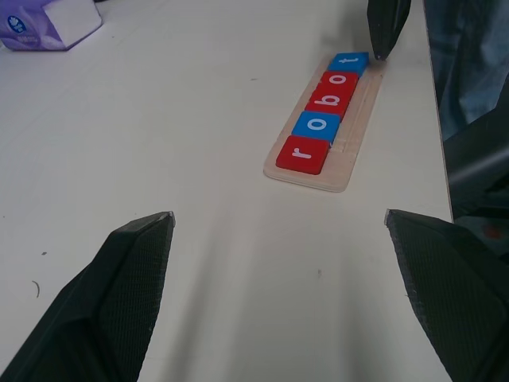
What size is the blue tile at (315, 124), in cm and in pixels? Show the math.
True size ≈ 3.0 cm
Edge pixels: (297, 120), (336, 130)
Apparent size = √((336 − 297)² + (130 − 120)²) = 40 px
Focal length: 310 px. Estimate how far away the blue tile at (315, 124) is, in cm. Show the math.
Distance = focal length × true size ÷ apparent size = 310 × 3.0 ÷ 40 = 23.2 cm
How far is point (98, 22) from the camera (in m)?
0.441
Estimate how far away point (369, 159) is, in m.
0.209
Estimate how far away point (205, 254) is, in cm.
18.1
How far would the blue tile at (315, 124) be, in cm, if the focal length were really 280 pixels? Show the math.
Distance = focal length × true size ÷ apparent size = 280 × 3.0 ÷ 40 = 21.0 cm
